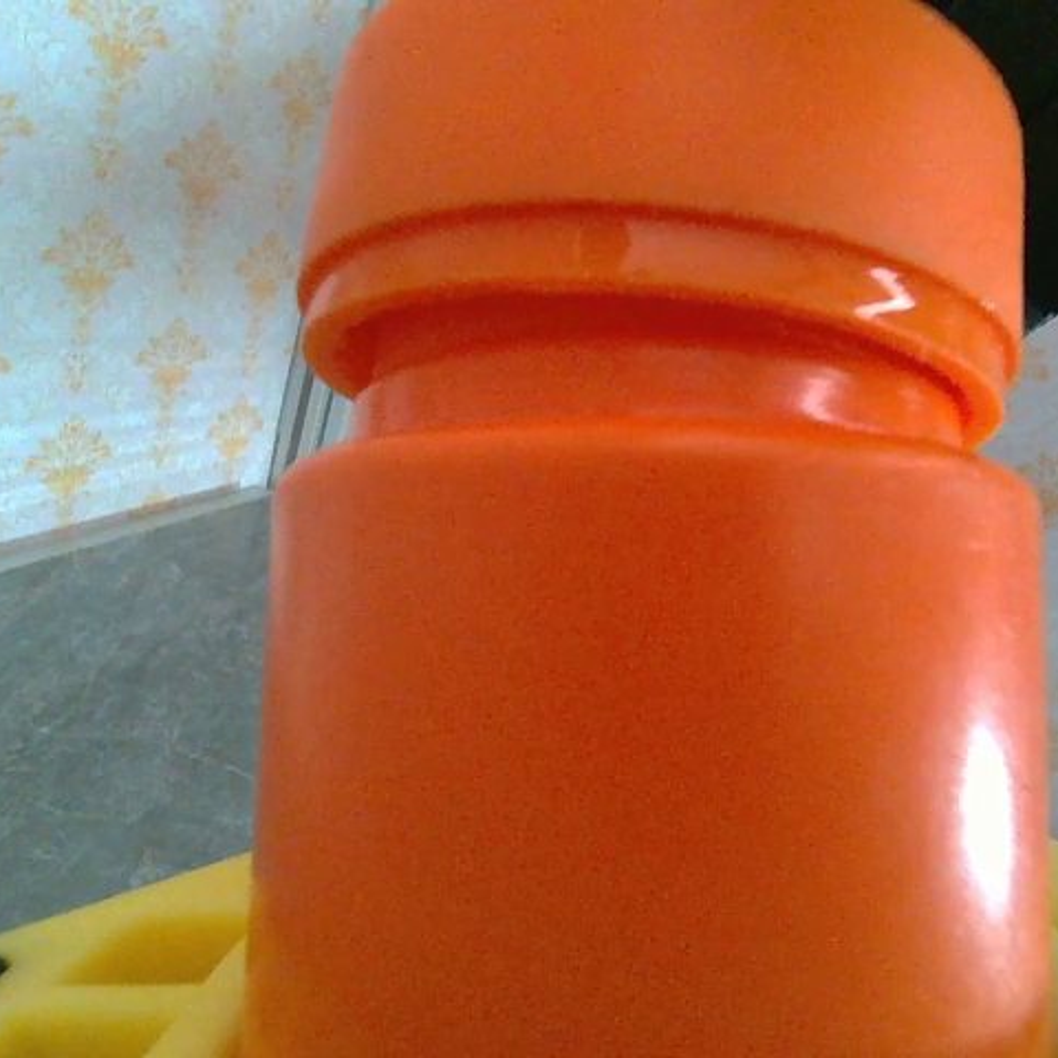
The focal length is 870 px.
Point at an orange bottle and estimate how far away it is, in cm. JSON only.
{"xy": [657, 726], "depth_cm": 4.8}
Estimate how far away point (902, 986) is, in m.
0.049
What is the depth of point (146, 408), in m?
0.575
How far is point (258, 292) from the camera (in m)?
0.629
